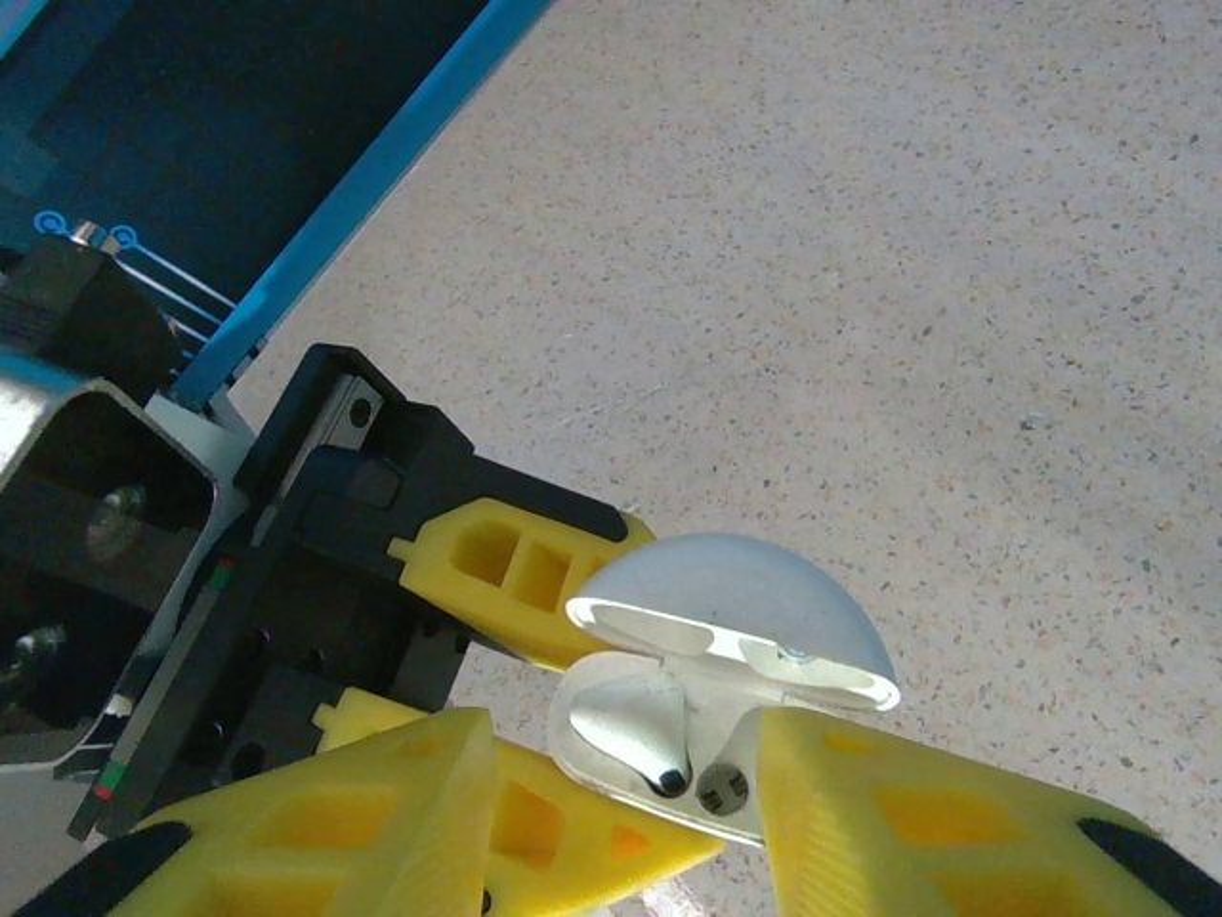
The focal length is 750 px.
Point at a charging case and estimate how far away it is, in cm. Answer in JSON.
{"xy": [732, 619], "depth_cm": 9.8}
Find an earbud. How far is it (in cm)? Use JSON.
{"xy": [634, 717], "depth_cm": 10.7}
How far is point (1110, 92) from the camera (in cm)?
35.9
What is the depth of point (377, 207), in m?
0.59
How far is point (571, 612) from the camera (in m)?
0.11
